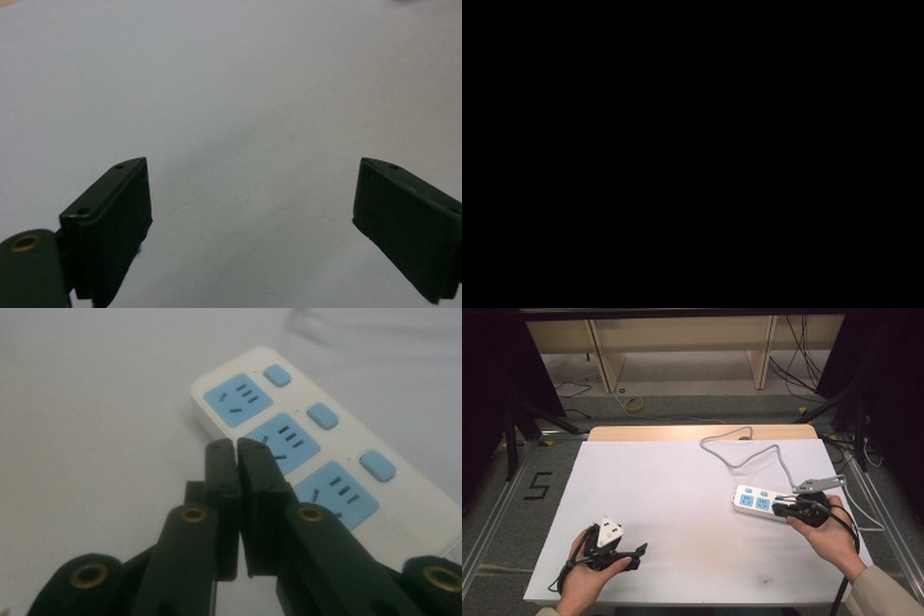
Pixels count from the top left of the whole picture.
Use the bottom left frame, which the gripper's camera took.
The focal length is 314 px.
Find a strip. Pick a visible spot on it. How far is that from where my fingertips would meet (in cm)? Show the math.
Where the fingertips would meet: pixel (231, 461), depth ≈ 11.2 cm
Strip: pixel (334, 446), depth ≈ 17.9 cm
Ahead = object depth − fingertip depth = 17.9 − 11.2 = 6.7 cm
Right of the fingertips ≈ 6.5 cm
Down from the fingertips ≈ -0.4 cm
Straight-line distance = √(ahead² + right² + down²) = √(6.7² + 6.5² + (-0.4)²) = 9.3 cm
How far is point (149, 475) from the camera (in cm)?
21.3
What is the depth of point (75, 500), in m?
0.21
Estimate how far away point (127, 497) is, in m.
0.21
